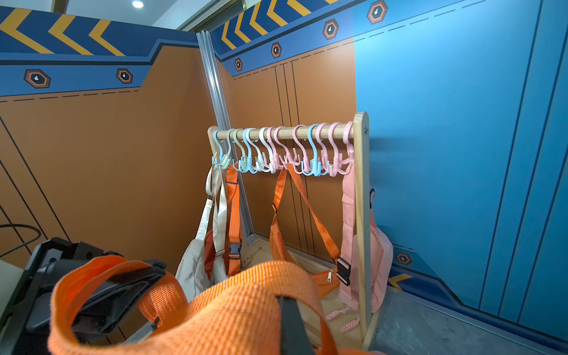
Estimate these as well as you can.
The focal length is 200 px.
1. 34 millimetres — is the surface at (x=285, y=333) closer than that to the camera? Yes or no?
no
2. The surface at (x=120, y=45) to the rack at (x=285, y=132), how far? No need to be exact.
around 613 millimetres
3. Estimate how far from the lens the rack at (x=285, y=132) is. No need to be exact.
around 498 millimetres
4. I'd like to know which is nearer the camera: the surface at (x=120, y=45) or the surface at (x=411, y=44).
the surface at (x=411, y=44)
